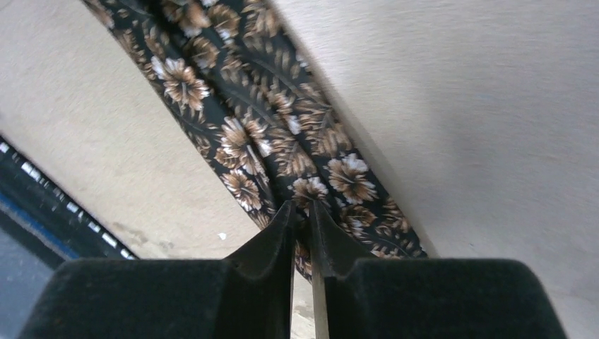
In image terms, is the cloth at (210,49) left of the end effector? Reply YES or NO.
YES
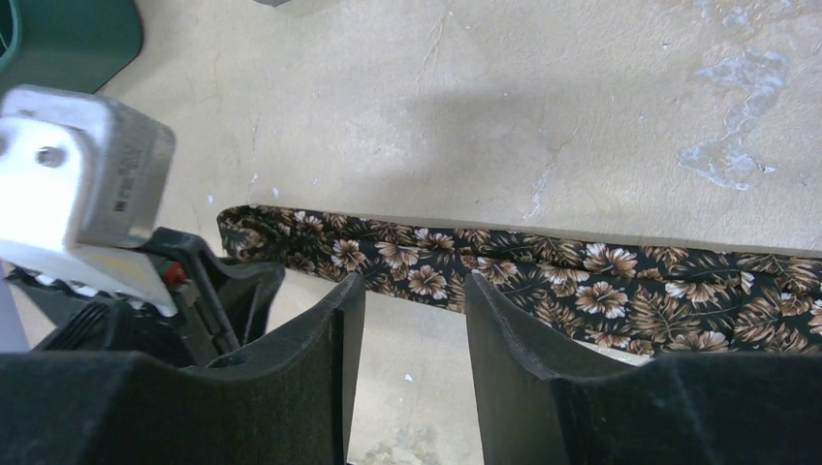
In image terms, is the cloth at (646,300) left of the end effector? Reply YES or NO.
NO
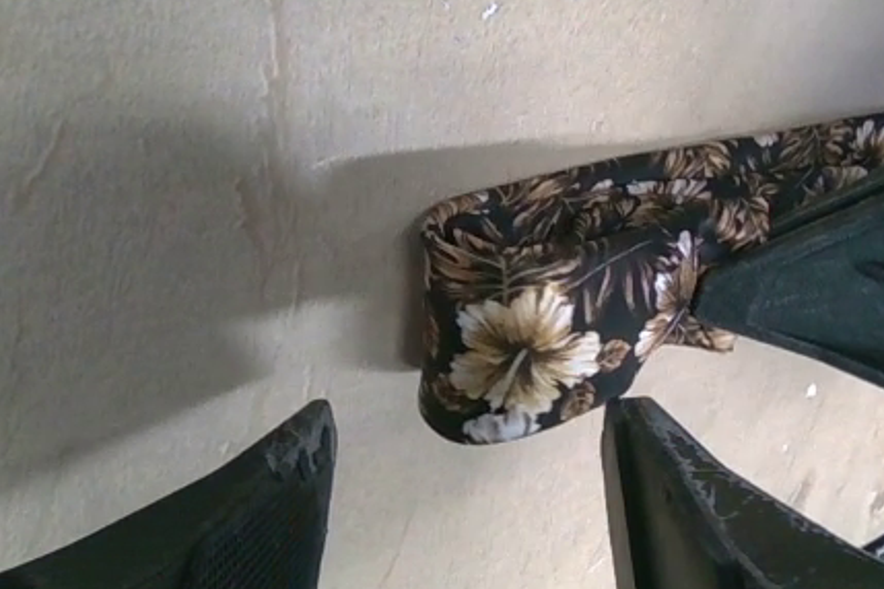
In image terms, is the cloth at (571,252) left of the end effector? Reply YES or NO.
NO
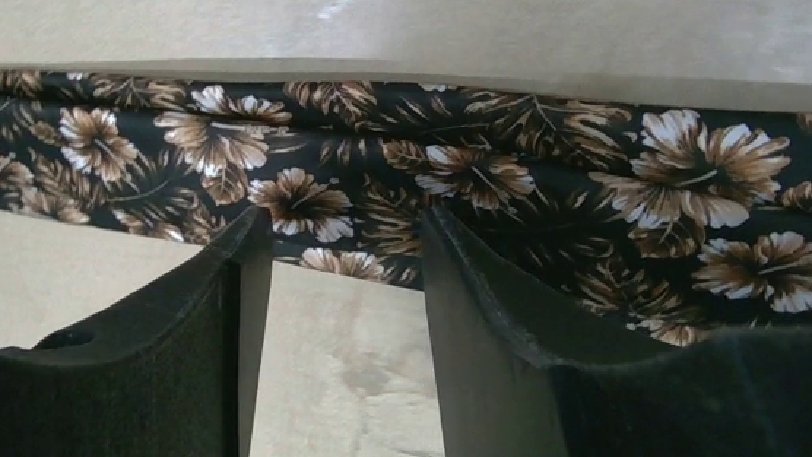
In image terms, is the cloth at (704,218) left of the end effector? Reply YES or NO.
NO
